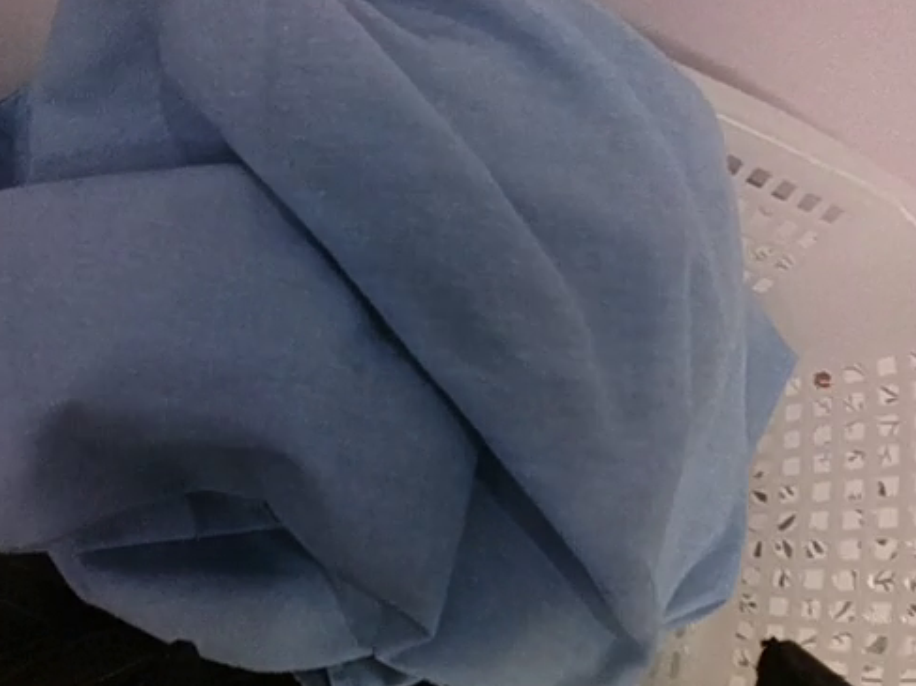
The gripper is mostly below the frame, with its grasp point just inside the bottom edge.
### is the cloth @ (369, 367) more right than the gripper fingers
No.

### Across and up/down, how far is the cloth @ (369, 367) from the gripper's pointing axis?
Left by 1.9 cm, then up by 4.0 cm.

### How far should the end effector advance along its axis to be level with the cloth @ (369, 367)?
Approximately 3.4 cm.

